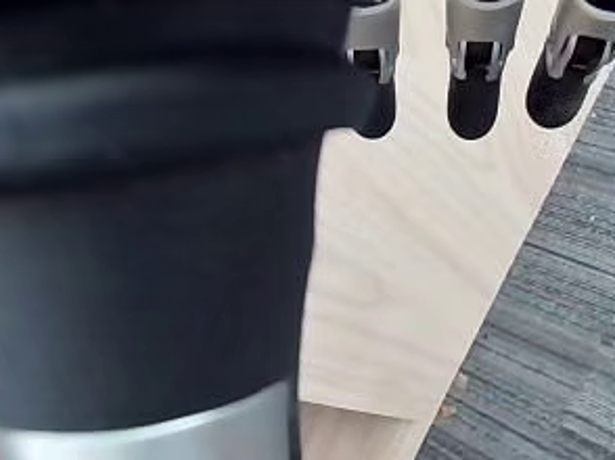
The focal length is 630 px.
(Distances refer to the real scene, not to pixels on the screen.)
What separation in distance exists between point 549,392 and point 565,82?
0.473 metres

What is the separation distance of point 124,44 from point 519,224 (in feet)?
1.986

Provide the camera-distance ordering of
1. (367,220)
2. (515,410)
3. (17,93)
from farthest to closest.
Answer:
(515,410) → (367,220) → (17,93)

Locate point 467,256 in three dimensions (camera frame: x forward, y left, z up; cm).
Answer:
(53.9, -14.0, -2.3)

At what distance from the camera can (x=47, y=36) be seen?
47 mm

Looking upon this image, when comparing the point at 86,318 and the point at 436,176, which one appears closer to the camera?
the point at 86,318

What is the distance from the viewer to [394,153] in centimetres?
39.0

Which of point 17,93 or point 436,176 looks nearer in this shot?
point 17,93

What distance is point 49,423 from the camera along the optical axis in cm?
5.7

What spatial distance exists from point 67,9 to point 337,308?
1.222 feet

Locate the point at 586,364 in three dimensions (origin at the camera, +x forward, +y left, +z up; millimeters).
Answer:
(559, -262, -126)

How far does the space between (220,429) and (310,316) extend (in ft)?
1.100

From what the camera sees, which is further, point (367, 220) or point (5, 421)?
point (367, 220)

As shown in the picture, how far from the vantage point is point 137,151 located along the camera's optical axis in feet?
0.157

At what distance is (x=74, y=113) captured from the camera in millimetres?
47

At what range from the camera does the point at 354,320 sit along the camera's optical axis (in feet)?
1.416

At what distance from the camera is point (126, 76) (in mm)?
48

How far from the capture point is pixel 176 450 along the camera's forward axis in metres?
0.057

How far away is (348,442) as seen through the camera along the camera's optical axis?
1.950 ft

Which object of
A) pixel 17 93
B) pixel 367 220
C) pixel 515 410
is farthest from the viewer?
pixel 515 410

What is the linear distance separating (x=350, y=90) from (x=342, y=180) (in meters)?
0.299

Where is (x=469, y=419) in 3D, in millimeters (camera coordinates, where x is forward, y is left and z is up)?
(602, -161, -189)

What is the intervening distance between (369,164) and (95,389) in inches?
12.94
